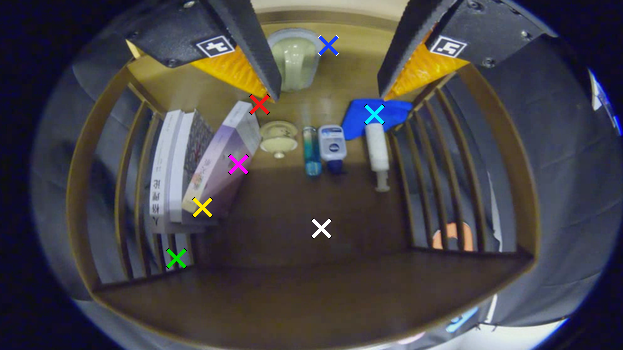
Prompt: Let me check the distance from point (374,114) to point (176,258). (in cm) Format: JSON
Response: {"result_cm": 54.8}

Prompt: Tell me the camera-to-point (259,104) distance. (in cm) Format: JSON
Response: {"result_cm": 36.9}

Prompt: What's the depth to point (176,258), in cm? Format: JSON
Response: {"result_cm": 30.8}

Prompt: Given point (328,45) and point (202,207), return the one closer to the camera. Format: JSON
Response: {"result": "point (328,45)"}

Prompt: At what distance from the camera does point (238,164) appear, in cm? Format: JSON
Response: {"result_cm": 41.1}

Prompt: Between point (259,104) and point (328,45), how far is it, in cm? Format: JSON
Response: {"result_cm": 19.6}

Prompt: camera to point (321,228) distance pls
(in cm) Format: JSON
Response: {"result_cm": 44.5}

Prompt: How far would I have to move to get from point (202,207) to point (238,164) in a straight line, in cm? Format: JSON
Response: {"result_cm": 14.2}

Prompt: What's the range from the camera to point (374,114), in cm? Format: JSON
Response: {"result_cm": 39.2}

